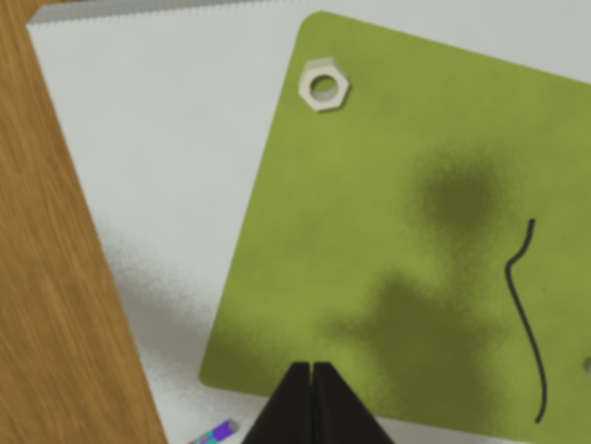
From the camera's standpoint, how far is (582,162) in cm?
32.9

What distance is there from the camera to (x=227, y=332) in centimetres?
39.3

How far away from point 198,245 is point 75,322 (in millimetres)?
1173

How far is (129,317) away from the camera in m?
0.385

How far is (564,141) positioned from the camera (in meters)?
0.321

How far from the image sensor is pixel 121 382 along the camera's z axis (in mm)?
1544

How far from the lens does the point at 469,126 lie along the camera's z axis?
31.6cm

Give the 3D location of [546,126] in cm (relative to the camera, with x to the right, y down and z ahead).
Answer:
(11.8, -4.5, 31.7)

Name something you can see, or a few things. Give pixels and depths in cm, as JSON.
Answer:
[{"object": "nut", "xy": [327, 97], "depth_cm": 29.9}, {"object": "battery", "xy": [211, 438], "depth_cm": 44.1}]

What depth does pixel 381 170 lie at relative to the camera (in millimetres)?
329

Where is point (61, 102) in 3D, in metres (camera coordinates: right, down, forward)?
(-0.109, -0.055, 0.303)

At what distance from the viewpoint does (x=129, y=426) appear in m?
1.645
